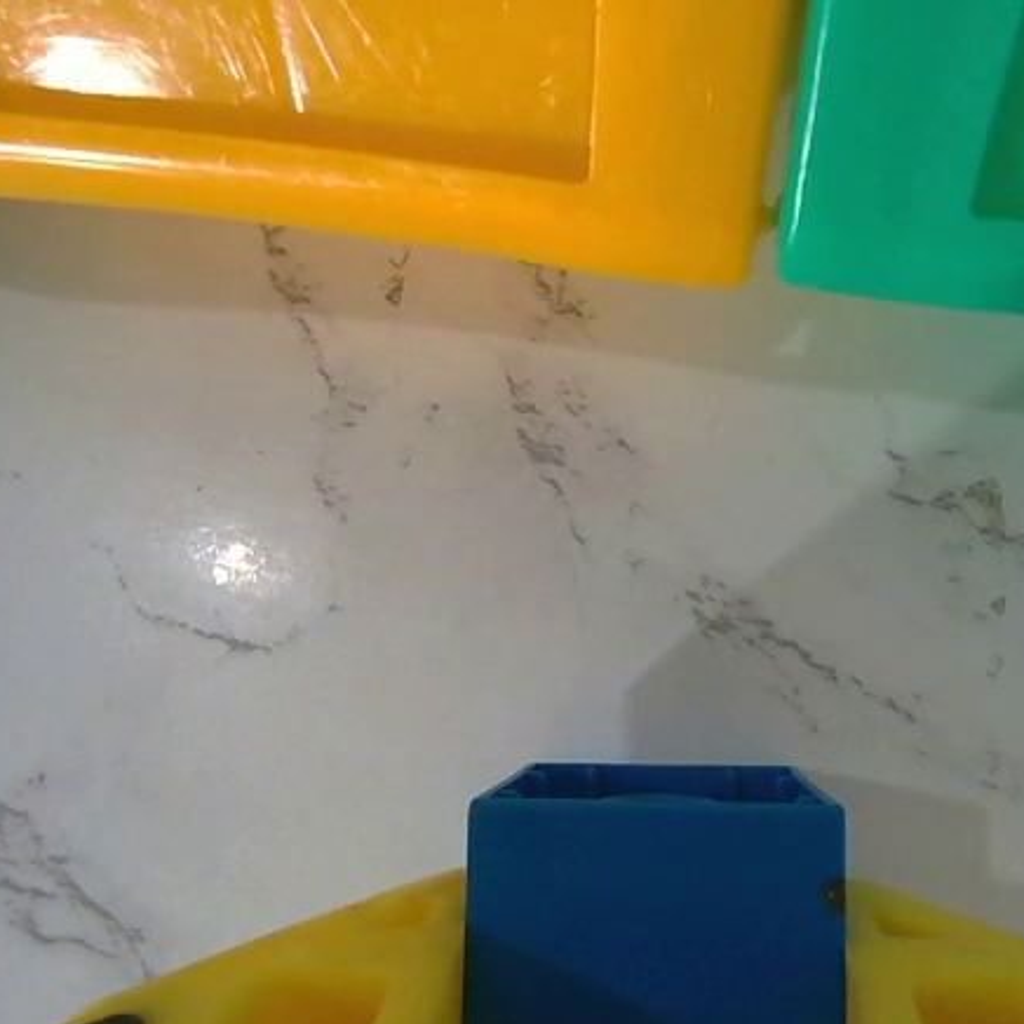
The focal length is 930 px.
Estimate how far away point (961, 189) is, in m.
0.08
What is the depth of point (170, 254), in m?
0.12
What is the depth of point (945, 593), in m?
0.11
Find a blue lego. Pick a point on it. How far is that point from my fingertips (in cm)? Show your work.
Where the fingertips would meet: pixel (653, 928), depth ~ 9.3 cm
Blue lego: pixel (656, 910), depth ~ 7.6 cm
Ahead = object depth - fingertip depth = 7.6 - 9.3 = -1.7 cm
Right of the fingertips ~ 0.0 cm
Down from the fingertips ~ -0.8 cm
Total distance = sqrt(ahead**2 + right**2 + down**2) = sqrt((-1.7)**2 + 0.0**2 + (-0.8)**2) = 1.9 cm
